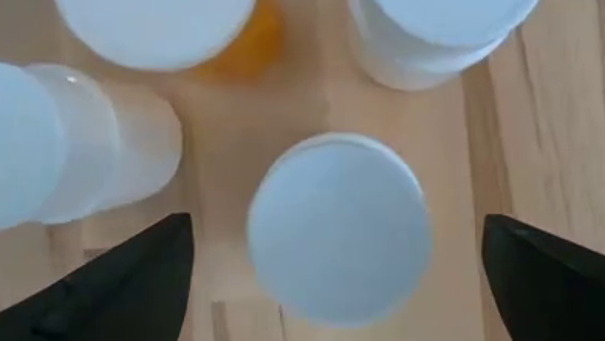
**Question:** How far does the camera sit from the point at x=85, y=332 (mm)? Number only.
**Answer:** 63

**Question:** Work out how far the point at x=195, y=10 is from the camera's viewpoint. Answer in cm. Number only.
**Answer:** 10.0

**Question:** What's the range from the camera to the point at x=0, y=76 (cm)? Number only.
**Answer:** 10.0

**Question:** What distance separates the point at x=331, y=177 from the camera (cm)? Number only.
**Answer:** 9.4

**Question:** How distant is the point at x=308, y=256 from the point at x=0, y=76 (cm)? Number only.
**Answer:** 7.2

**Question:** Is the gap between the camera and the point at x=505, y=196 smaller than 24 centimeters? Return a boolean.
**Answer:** True

